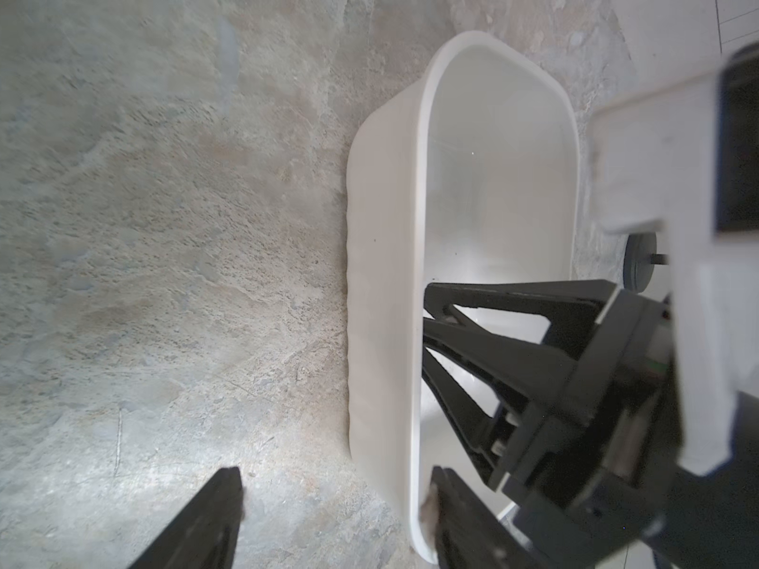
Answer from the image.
Using the camera on my hand, how far up or down is the white storage box at (462, 160) from where I point in inches? Number only. Positive means up.
Answer: +2.6
Checking: how far is the white storage box at (462, 160) from my camera right now in inches? Number only.
Answer: 8.8
So is the white storage box at (462, 160) left of the fingers, or right of them?
Answer: right
